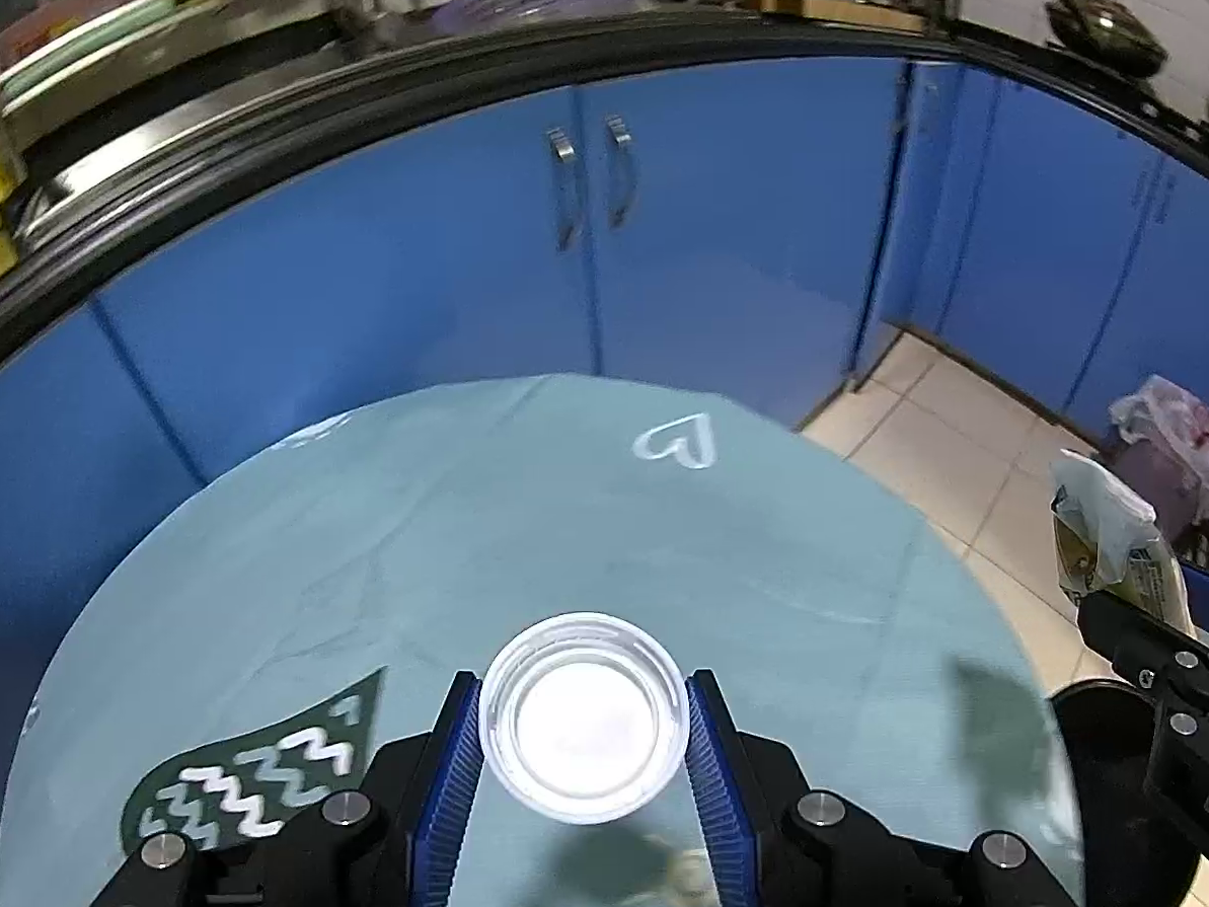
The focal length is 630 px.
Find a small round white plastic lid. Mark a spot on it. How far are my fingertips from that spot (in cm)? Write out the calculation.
Where the fingertips would meet: pixel (582, 709), depth: about 13.1 cm
Small round white plastic lid: pixel (583, 705), depth: about 12.3 cm
Forward = object depth - fingertip depth = 12.3 - 13.1 = -0.8 cm
Right of the fingertips: about 0.0 cm
Down from the fingertips: about -0.3 cm
Total distance = sqrt(forward^2 + right^2 + down^2) = sqrt((-0.8)^2 + 0.0^2 + (-0.3)^2) = 0.9 cm
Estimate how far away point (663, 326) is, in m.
0.664
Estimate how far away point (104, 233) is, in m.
0.235
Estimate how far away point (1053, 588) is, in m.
0.939
